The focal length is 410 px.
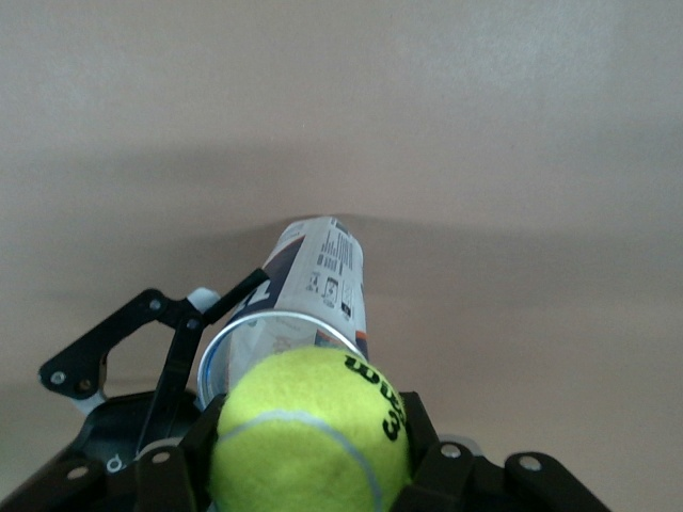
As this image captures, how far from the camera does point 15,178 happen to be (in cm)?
36.0

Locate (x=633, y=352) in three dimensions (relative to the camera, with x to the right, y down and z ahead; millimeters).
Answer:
(282, 93, 399)

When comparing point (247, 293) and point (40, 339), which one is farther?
point (40, 339)

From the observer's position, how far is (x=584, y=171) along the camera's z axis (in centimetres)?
34.2

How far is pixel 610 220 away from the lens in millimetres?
355

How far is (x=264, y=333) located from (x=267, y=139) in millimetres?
212

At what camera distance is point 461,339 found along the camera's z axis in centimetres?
40.0

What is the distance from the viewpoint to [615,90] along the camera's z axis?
1.051 ft

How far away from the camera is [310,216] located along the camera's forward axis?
1.190 ft

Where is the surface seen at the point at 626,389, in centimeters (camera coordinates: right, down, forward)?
(28.6, 13.4, 41.4)

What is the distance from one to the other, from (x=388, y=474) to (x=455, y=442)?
0.86 inches

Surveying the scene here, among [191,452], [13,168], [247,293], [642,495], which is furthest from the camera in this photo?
[642,495]

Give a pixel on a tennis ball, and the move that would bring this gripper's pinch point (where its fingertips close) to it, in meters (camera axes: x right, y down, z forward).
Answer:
(310,432), offset (0.001, -0.010, -0.046)

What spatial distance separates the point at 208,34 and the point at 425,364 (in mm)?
348

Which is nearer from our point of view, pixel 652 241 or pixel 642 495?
pixel 652 241

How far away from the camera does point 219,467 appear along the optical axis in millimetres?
121

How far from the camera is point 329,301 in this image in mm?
194

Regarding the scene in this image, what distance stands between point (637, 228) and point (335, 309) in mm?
313
